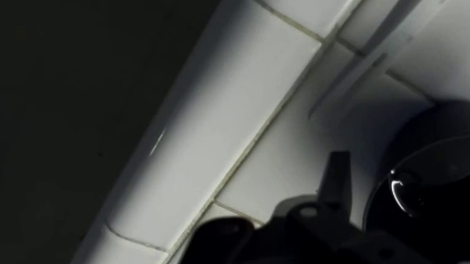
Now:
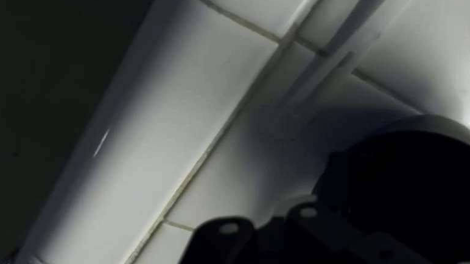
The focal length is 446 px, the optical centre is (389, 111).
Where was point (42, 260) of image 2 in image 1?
[111, 229]
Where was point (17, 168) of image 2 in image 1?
[98, 165]
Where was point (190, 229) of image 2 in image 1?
[236, 212]
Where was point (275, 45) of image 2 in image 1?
[319, 44]
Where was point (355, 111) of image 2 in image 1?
[389, 110]
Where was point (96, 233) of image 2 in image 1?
[157, 208]
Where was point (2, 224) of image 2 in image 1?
[81, 215]
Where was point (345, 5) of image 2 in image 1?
[382, 9]
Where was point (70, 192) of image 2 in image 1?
[139, 168]
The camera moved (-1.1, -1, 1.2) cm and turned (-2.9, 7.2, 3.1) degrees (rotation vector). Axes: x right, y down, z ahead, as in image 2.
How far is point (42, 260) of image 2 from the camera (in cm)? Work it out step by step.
In image 1: (111, 229)
Lens distortion: small
With the camera's turn undone = (111, 229) rotated by (2.9, -7.2, -3.1) degrees = (38, 232)
Parallax in y = 232 - 260 = -28 px
Pixels from centre = 232 - 111 = 121 px
Depth = (focal length * move down - pixels from centre * move ahead) / parallax = (446 * (-1) - 121 * 1.2) / (-28) = (-446 - 145.2) / (-28) = -591.2 / (-28) = 21.1 cm
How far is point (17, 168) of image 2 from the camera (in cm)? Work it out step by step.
In image 1: (98, 165)
Lens distortion: small
With the camera's turn undone = (98, 165) rotated by (2.9, -7.2, -3.1) degrees = (16, 165)
Parallax in y = 165 - 168 = -3 px, too small to triangulate
Depth ≈ 129.2 cm
